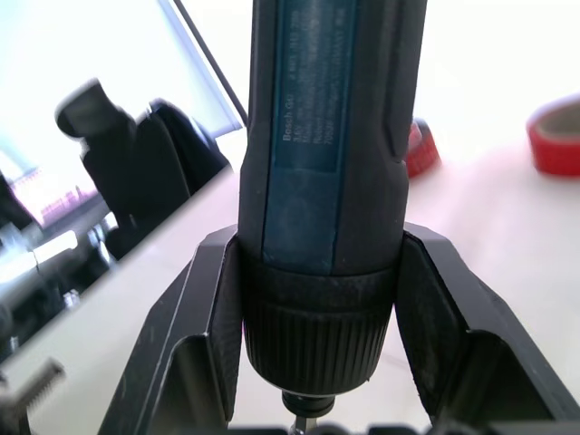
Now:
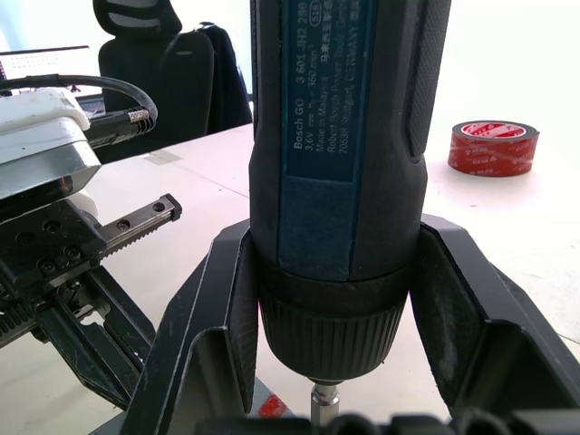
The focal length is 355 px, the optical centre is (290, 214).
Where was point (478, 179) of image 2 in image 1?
hidden
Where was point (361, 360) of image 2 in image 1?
on the gripper
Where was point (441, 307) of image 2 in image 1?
on the gripper
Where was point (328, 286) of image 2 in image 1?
on the gripper
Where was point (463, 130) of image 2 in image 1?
hidden
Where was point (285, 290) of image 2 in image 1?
on the gripper
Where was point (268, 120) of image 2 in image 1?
on the gripper
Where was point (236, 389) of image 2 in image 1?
on the gripper
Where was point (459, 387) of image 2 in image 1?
on the gripper
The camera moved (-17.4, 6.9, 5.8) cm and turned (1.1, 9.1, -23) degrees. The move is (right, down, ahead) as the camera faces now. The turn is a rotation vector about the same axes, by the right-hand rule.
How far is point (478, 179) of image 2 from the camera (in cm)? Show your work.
Same point in image 1: hidden, so can't triangulate
Depth by eye ~ 44.3 cm
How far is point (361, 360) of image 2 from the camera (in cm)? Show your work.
Same point in image 1: it moves with the camera, so can't triangulate
Depth by eye ~ 8.4 cm
